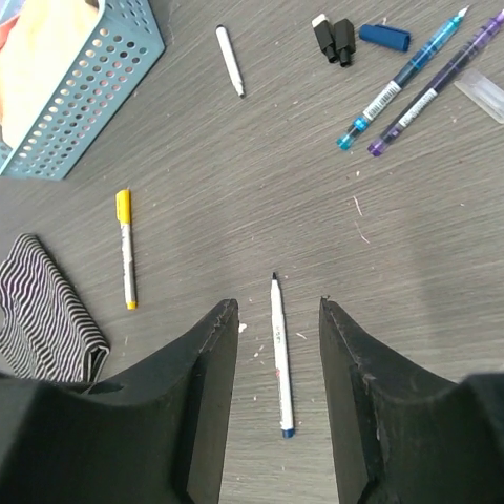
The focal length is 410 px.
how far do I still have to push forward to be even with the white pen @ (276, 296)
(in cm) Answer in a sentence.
Ignoring sideways offset, the white pen @ (276, 296) is ahead of the fingertips along the tool axis by 11.7 centimetres.
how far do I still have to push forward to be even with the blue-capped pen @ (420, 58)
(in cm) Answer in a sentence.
Ignoring sideways offset, the blue-capped pen @ (420, 58) is ahead of the fingertips along the tool axis by 20.3 centimetres.
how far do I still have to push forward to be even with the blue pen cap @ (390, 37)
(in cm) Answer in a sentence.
Ignoring sideways offset, the blue pen cap @ (390, 37) is ahead of the fingertips along the tool axis by 22.6 centimetres.
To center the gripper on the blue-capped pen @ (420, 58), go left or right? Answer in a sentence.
The blue-capped pen @ (420, 58) lies to the gripper's right.
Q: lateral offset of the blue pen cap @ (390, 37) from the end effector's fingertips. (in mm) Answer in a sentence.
Seen from the wrist camera, the blue pen cap @ (390, 37) is offset from the fingertips by 80 millimetres to the right.
